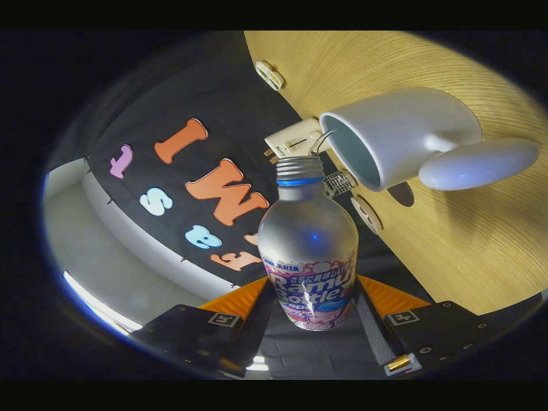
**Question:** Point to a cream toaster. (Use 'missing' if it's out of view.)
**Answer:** missing

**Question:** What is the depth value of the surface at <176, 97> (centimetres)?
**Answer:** 60.1 cm

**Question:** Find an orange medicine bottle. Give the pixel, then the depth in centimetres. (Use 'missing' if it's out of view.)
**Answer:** missing

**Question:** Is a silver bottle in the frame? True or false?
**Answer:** true

